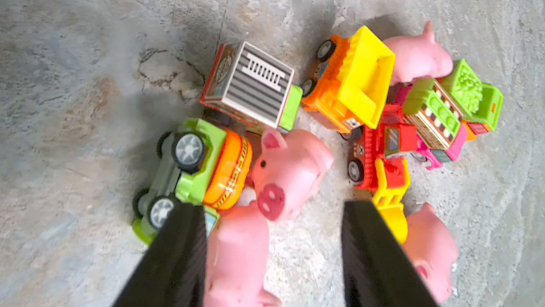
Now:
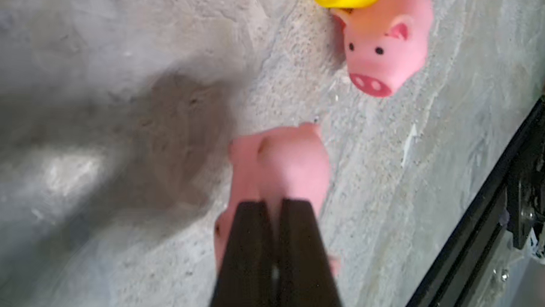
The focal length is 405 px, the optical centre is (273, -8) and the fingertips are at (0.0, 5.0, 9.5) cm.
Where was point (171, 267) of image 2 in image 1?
out of view
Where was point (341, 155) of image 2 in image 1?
out of view
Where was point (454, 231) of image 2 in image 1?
out of view
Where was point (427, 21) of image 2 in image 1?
[451, 254]
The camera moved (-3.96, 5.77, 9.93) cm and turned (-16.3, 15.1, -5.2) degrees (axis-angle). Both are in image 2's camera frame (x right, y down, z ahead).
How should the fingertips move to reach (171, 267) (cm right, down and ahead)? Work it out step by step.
In image 1: out of view, so can't triangulate
Depth: about 11.6 cm
Right of the camera: about -2.9 cm
Down from the camera: about 7.4 cm
From the fingertips = (right, down, depth) - fingertips = (-2.9, 7.4, 11.6) - (0.0, 5.0, 9.5) = (-2.9, 2.4, 2.1) cm
Is that point where the fingertips would close? no
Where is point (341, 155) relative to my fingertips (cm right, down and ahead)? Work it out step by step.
In image 1: out of view, so can't triangulate
Depth: about 17.1 cm
Right of the camera: about 2.9 cm
Down from the camera: about 6.4 cm
From the fingertips = (right, down, depth) - fingertips = (2.9, 6.4, 17.1) - (0.0, 5.0, 9.5) = (2.9, 1.4, 7.6) cm
Is that point where the fingertips would close? no
